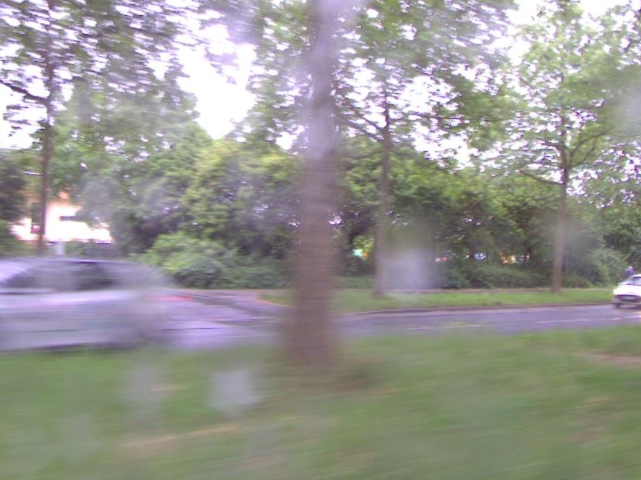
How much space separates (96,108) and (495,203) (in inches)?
1037

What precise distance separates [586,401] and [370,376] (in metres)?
1.69

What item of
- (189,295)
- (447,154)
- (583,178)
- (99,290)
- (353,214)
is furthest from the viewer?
(583,178)

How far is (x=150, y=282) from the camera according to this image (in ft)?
33.9

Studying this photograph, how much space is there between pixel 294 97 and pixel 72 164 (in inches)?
1335

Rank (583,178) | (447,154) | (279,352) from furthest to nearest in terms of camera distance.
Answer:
(583,178)
(447,154)
(279,352)

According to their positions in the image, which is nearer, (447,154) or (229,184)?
(447,154)

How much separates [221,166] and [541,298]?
1496 cm

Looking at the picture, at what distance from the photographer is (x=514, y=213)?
45053 mm

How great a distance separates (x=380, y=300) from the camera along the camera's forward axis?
76.4 ft

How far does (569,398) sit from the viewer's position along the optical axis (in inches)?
226

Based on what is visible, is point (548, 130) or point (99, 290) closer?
point (99, 290)

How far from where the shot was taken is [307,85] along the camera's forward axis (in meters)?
6.28

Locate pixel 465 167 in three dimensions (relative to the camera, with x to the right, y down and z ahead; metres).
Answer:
(7.08, -3.48, 36.00)

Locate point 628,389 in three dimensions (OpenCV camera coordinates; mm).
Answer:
(2456, 1181, 6004)

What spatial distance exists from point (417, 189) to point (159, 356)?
28.8m

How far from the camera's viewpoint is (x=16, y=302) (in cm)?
885

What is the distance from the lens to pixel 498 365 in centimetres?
705

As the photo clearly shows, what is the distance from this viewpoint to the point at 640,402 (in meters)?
5.56

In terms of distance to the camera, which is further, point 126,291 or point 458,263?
point 458,263

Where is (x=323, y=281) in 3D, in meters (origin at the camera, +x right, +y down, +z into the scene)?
(0.01, 0.36, 6.17)

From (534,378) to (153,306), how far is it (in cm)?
609

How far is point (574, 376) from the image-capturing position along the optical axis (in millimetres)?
6643
